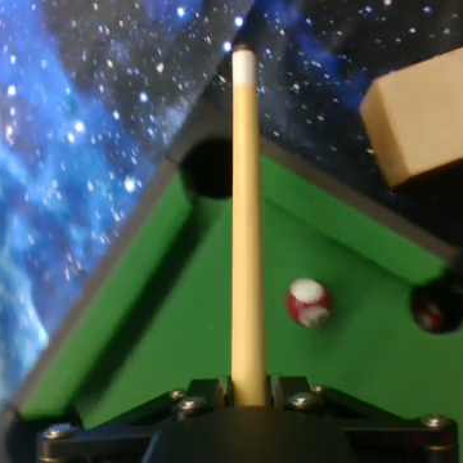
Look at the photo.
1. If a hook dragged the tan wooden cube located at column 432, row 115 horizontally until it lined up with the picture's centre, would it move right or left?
left
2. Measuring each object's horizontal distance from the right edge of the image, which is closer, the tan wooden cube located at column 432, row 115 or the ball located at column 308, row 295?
the tan wooden cube
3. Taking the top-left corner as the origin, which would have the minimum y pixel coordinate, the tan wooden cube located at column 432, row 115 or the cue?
the tan wooden cube
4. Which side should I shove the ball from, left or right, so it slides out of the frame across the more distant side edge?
right
